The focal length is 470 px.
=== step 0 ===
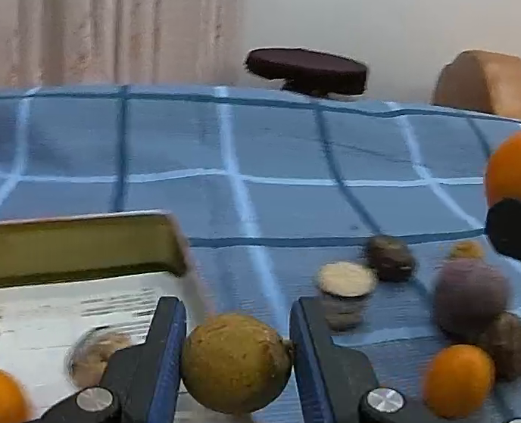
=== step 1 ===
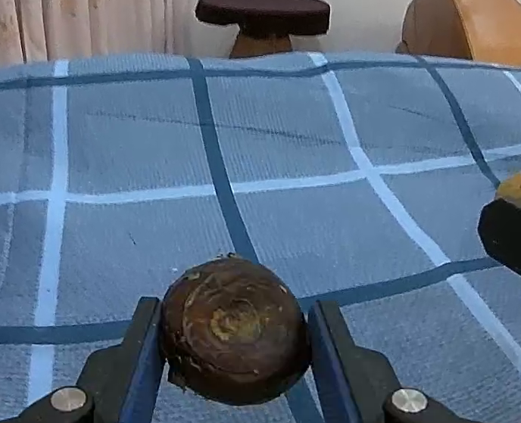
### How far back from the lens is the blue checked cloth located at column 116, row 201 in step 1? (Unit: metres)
Approximately 0.275 m.

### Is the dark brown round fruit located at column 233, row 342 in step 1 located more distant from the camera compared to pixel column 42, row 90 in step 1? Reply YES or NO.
NO.

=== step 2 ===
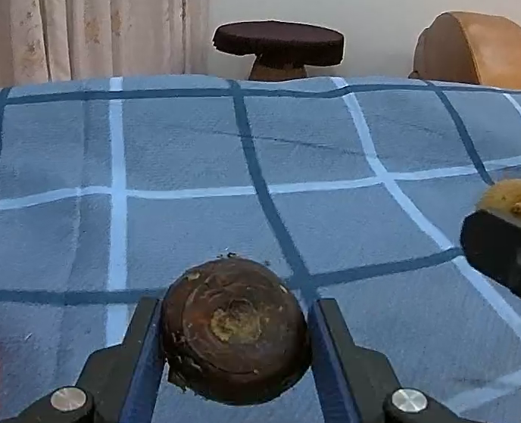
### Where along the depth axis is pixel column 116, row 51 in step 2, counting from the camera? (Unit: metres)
Approximately 1.758 m.

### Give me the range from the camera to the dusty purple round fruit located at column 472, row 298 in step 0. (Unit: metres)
Approximately 0.244 m.

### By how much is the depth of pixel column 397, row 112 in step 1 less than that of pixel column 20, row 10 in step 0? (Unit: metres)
0.750 m.

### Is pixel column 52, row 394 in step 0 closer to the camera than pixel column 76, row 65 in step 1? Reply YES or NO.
YES.

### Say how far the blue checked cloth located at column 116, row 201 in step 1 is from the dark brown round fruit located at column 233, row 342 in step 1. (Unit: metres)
Approximately 0.193 m.

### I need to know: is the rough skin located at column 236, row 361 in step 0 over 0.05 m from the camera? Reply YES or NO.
YES.

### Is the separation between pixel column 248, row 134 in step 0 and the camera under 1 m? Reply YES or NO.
YES.

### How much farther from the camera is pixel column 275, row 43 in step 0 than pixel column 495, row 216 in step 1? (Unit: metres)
2.486 m.

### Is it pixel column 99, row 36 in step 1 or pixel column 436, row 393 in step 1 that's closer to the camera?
Pixel column 436, row 393 in step 1.

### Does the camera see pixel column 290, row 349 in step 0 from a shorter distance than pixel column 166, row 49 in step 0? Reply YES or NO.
YES.

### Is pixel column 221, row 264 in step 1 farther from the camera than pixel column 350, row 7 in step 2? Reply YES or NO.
NO.

